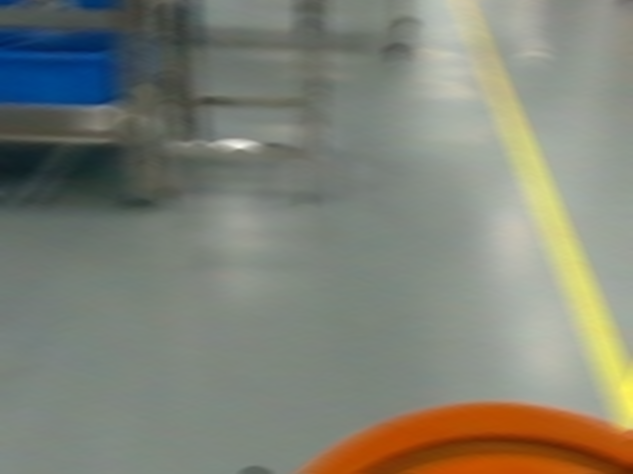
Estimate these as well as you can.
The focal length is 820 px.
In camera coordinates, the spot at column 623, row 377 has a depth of 186 centimeters.
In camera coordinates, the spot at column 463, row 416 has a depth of 7 centimeters.
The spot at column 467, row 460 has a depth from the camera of 7 centimeters.
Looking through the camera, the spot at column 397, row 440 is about 7 centimeters away.
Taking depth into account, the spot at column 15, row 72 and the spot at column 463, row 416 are 258 centimeters apart.
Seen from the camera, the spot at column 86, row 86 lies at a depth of 244 centimeters.
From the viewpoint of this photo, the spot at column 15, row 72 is 244 centimeters away.
